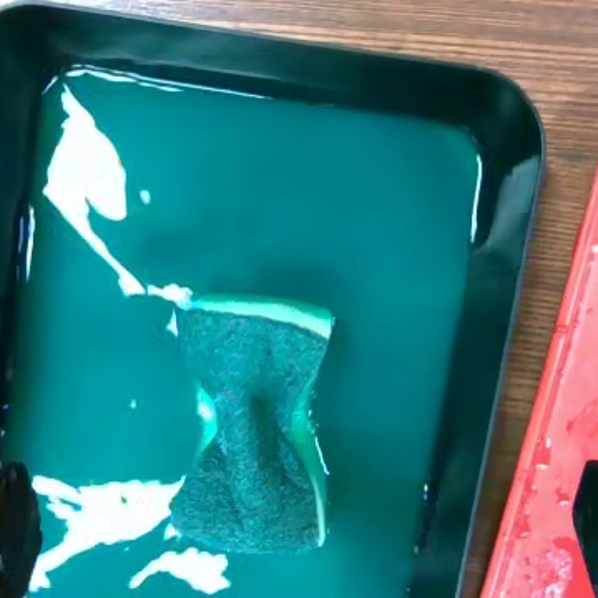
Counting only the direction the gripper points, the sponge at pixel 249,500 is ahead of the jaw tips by 69 mm.
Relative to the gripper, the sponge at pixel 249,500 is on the left.
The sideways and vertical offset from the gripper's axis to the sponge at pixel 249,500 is 20 mm left and 75 mm down.
